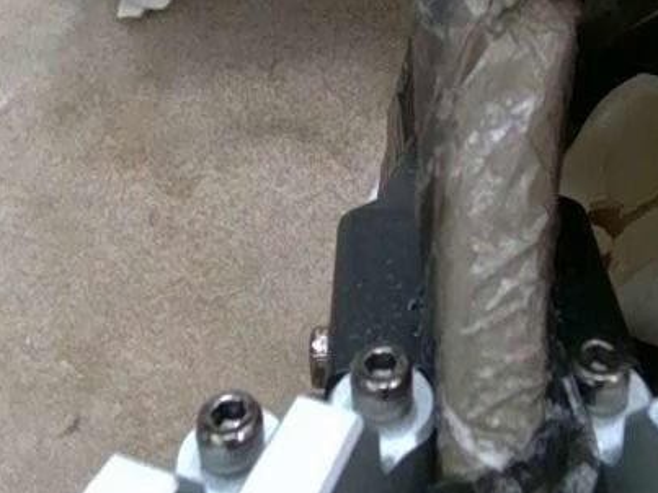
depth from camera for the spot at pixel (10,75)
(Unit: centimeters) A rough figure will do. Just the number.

72

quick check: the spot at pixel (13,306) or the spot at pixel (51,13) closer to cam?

spot at pixel (13,306)

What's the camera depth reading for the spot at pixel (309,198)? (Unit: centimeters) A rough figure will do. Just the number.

59

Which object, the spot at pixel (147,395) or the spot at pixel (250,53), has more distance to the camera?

spot at pixel (250,53)

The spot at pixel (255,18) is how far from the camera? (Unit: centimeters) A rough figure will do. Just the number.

70

